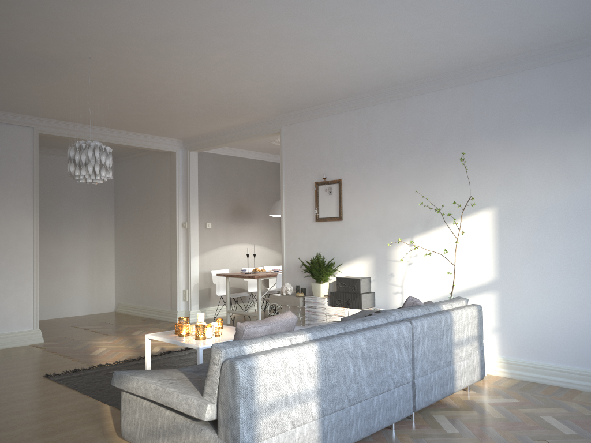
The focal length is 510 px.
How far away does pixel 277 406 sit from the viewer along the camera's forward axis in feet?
7.92

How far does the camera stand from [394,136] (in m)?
5.33

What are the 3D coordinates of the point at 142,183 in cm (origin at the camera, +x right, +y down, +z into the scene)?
(-256, -78, 854)

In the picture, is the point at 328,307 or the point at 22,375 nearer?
the point at 22,375

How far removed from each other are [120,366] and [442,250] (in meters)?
3.35

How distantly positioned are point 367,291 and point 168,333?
2284 millimetres

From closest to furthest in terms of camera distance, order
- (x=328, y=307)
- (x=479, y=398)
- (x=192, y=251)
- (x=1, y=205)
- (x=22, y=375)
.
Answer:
(x=479, y=398) → (x=22, y=375) → (x=328, y=307) → (x=1, y=205) → (x=192, y=251)

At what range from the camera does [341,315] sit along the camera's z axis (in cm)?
545

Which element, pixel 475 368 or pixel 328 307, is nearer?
pixel 475 368

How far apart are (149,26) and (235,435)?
289 cm

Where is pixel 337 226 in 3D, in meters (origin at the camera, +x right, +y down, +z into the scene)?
(0.48, -0.04, 5.83)

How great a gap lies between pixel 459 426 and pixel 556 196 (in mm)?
2114

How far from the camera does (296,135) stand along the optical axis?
6293mm

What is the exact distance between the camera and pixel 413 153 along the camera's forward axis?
17.0ft

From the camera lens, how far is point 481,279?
4685mm

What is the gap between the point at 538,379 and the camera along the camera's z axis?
4293mm

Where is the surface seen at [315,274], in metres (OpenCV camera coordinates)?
(0.23, 0.51, 5.71)

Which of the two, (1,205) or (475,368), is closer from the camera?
(475,368)

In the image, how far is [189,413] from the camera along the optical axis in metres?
2.41

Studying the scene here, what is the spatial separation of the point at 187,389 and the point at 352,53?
3.04 meters

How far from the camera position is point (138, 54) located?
13.9ft

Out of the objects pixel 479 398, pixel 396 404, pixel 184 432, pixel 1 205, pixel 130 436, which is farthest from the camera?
pixel 1 205

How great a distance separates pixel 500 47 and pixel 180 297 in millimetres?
5600
